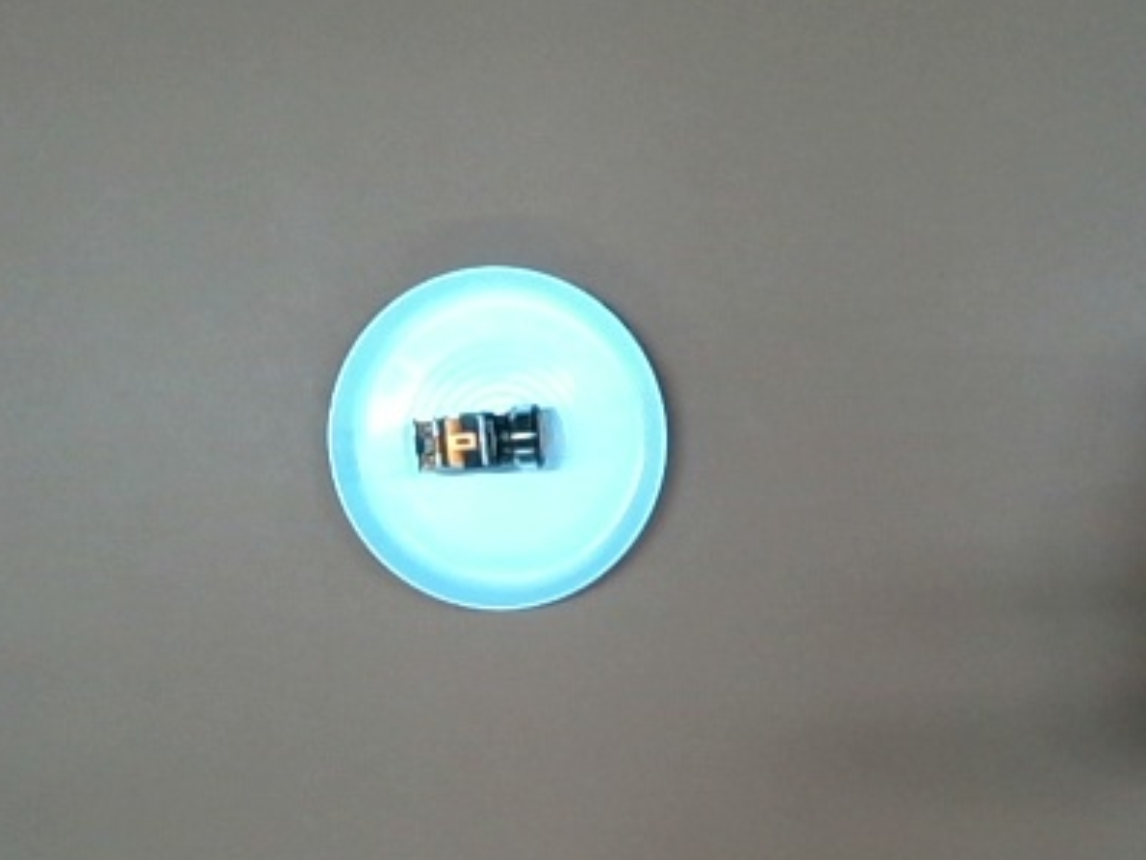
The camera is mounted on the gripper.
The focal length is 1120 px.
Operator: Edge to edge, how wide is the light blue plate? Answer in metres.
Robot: 0.184 m
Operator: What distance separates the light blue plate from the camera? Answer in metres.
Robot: 0.613 m
